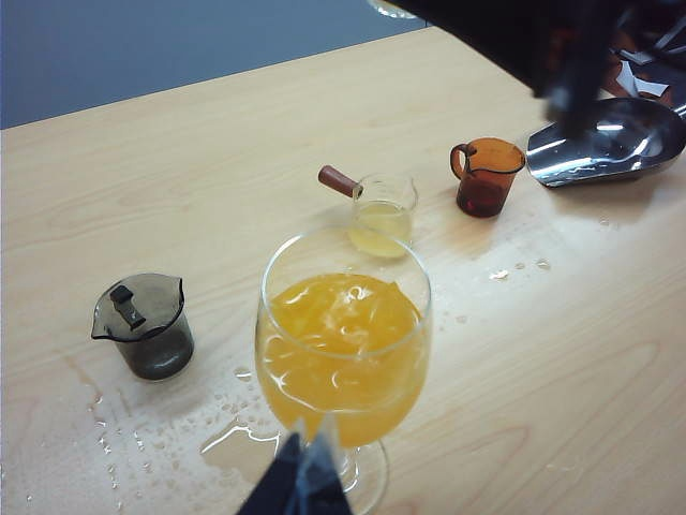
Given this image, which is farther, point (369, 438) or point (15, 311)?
point (15, 311)

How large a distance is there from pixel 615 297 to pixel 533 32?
342 mm

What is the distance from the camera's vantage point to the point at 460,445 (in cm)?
34.7

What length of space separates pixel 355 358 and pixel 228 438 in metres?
0.200

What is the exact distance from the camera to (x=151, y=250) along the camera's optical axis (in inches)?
18.00

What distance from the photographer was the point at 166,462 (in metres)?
0.330

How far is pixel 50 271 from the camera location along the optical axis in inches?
17.11

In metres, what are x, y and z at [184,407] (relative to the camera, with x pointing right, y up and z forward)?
(-0.122, -0.108, 0.357)

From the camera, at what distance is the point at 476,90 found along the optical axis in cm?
68.2

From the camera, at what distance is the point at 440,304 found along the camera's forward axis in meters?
0.430

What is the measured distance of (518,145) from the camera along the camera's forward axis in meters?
0.599

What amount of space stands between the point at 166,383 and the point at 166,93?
16.76 inches

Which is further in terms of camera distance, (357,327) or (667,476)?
(667,476)

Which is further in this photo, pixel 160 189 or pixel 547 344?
pixel 160 189

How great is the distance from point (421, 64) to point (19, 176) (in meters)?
0.540

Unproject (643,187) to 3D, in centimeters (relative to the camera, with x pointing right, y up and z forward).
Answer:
(33.0, 8.1, 55.4)

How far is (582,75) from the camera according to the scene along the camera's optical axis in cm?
15.6
